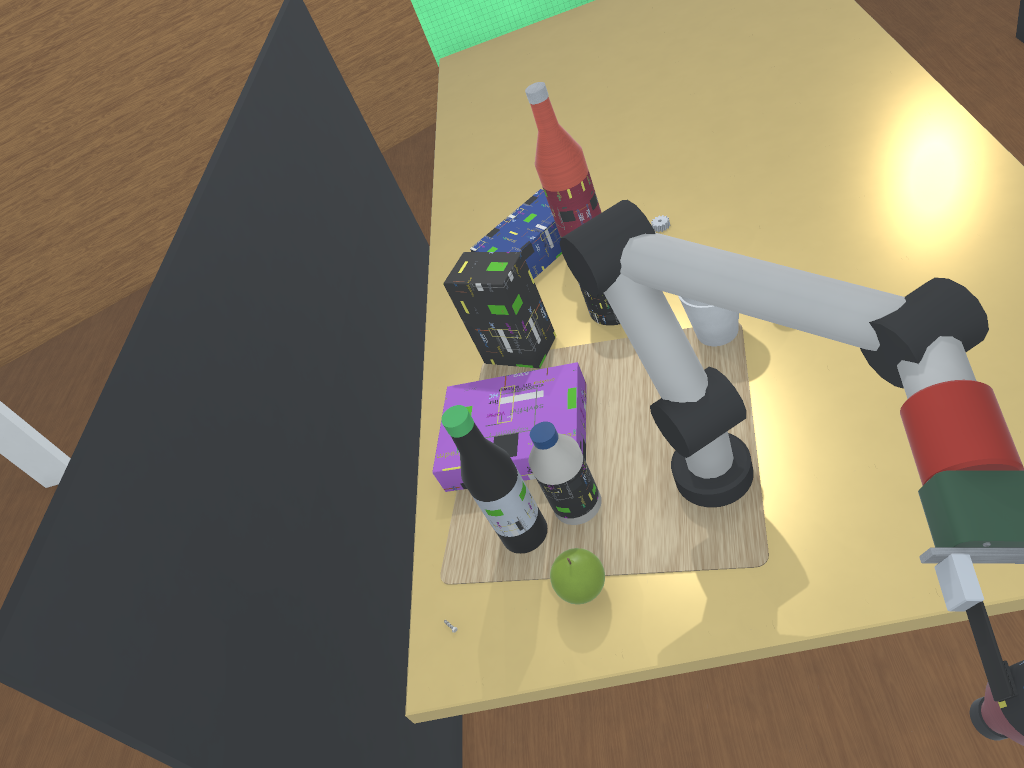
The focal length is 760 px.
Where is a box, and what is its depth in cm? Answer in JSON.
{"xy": [501, 308], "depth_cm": 106.2}
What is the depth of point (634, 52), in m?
1.729
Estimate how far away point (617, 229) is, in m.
0.749
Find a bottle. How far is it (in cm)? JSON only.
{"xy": [495, 484], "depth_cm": 83.4}
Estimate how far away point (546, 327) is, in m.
1.141
